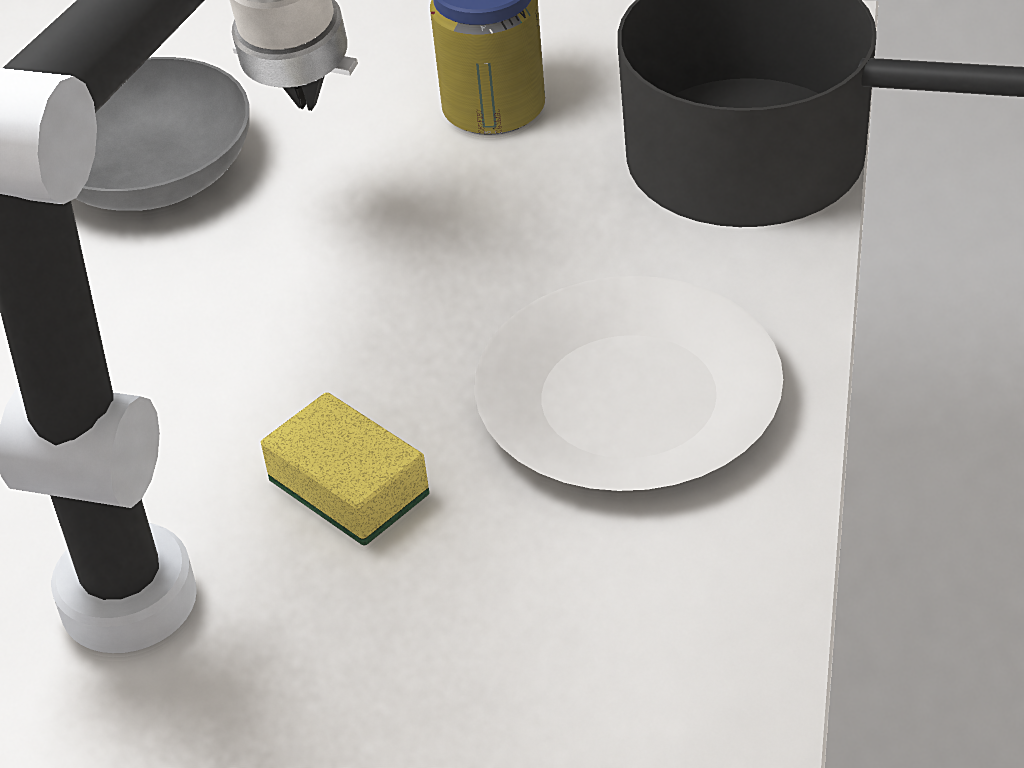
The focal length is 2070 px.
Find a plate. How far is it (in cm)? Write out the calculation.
Position in the image: (628, 383)
Opposite edges: (475, 383), (782, 383)
Span in the image = 782 - 475 = 307 px
Physical span ≈ 21.8 cm
Depth = focal length · physical span / span in the image = 2070 · 21.8 / 307 = 147.0 cm
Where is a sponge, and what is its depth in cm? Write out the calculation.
Position in the image: (345, 468)
Opposite edges: (283, 423), (408, 510)
Span in the image = √((408 - 283)² + (510 - 423)²) = 152 px
Physical span ≈ 10.7 cm
Depth = focal length · physical span / span in the image = 2070 · 10.7 / 152 = 145.7 cm
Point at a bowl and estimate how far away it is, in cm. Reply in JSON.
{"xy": [166, 135], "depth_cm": 174.8}
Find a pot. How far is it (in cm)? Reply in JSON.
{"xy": [756, 71], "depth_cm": 174.0}
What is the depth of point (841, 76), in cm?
168.9
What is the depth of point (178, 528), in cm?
142.8
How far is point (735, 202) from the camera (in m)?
1.597
